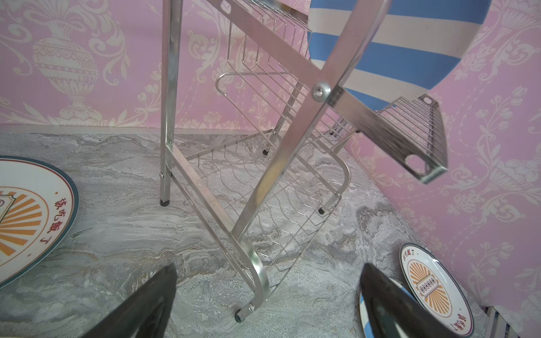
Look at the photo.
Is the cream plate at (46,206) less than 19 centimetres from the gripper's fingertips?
No

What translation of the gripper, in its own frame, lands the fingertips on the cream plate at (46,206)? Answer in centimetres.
Left: 33 centimetres, down: 9 centimetres, forward: 16 centimetres

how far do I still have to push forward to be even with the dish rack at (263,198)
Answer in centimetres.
7 centimetres

